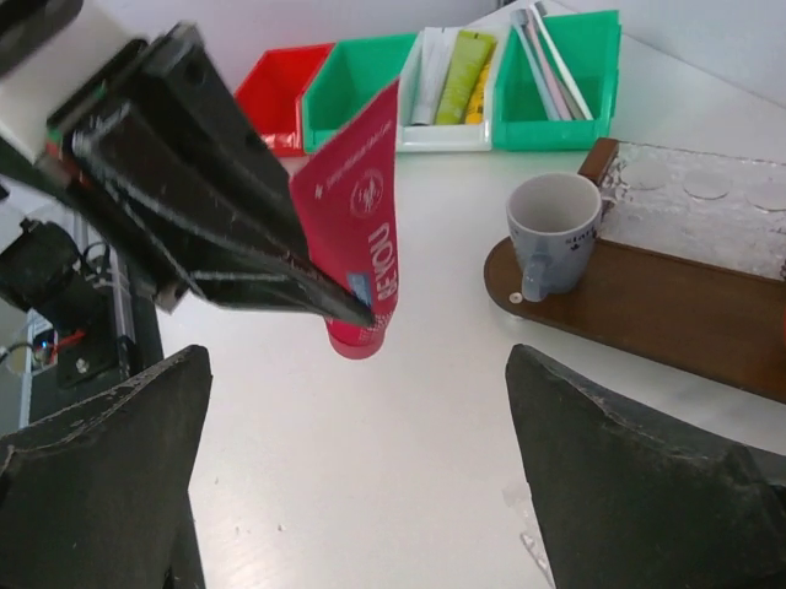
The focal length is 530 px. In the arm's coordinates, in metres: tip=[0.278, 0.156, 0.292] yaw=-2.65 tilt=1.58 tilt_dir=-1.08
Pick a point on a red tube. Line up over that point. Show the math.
Red tube: pixel (340, 187)
Going straight down, the gripper lands at: (485, 572)
Offset right in the image ≈ 0.004 m
Offset up in the image ≈ 0.035 m
Image right, in the arm's axes = (cos(yaw), sin(yaw)) = (cos(-2.65), sin(-2.65)) = (-0.882, -0.472)
Image up, in the arm's axes = (-sin(yaw), cos(yaw)) = (0.472, -0.882)
Move = offset right · image right + offset up · image up = 0.004 · (-0.882, -0.472) + 0.035 · (0.472, -0.882) = (0.013, -0.033) m
Target = tip + move = (0.278, 0.156) + (0.013, -0.033) = (0.291, 0.123) m
Distance to move = √(0.013² + (-0.033)²) = 0.035 m
Lined up before moving (within 0.02 m)? 0.035 ≥ 0.02, so no
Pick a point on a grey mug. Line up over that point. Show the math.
Grey mug: pixel (554, 207)
Going straight down, the gripper lands at: (485, 572)
Offset right in the image ≈ 0.101 m
Offset up in the image ≈ 0.244 m
Image right, in the arm's axes = (cos(yaw), sin(yaw)) = (cos(-2.65), sin(-2.65)) = (-0.882, -0.472)
Image up, in the arm's axes = (-sin(yaw), cos(yaw)) = (0.472, -0.882)
Move = offset right · image right + offset up · image up = 0.101 · (-0.882, -0.472) + 0.244 · (0.472, -0.882) = (0.026, -0.263) m
Target = tip + move = (0.278, 0.156) + (0.026, -0.263) = (0.304, -0.107) m
Distance to move = √(0.026² + (-0.263)²) = 0.264 m
Lined up before moving (within 0.02 m)? 0.264 ≥ 0.02, so no
